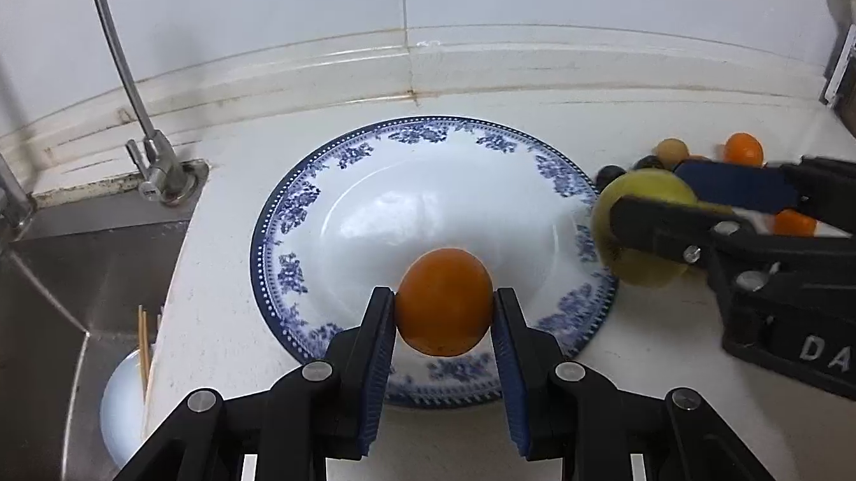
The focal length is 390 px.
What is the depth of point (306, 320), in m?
0.183
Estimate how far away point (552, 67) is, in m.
0.360
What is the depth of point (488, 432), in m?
0.153
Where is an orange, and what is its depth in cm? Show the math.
Position in the image: (445, 294)
Endpoints: (395, 302), (492, 302)
Size in the image = 492 - 395 = 97 px
Real size: about 2.9 cm
Distance = focal length * real size / size in the image = 390 * 2.9 / 97 = 11.7 cm
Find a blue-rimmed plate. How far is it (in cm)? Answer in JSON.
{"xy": [388, 193], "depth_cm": 25.9}
